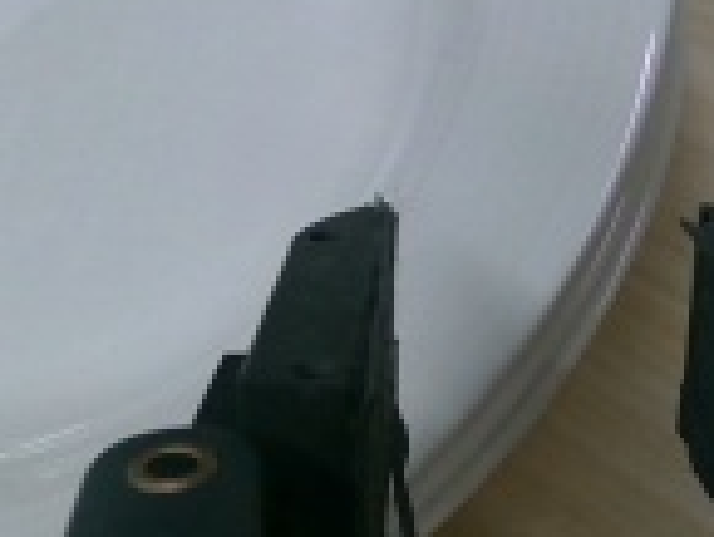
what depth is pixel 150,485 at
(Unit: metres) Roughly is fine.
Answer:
The camera is 0.07 metres from pixel 150,485.
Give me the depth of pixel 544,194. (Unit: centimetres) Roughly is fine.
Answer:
Around 14 centimetres.
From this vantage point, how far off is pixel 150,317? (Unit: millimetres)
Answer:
Roughly 194 millimetres.
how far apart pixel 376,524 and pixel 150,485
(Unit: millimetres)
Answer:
It comes to 19 millimetres.
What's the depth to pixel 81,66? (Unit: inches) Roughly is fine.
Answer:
Somewhere near 9 inches.
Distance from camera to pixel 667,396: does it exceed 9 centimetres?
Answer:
Yes.
